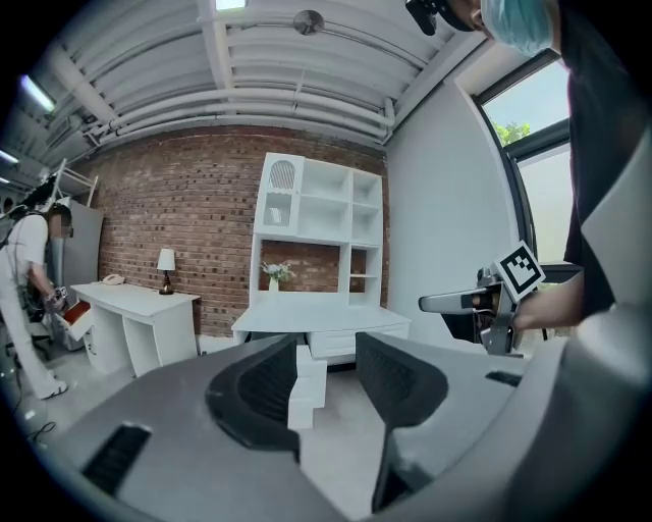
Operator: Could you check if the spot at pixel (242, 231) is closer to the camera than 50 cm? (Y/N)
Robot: N
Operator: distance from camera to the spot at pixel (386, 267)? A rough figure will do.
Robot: 162 cm
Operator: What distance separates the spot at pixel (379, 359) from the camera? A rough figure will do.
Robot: 9 cm
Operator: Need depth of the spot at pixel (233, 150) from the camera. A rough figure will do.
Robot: 123 cm
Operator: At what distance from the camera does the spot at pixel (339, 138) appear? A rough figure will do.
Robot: 154 cm
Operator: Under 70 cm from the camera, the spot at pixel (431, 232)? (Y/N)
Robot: N
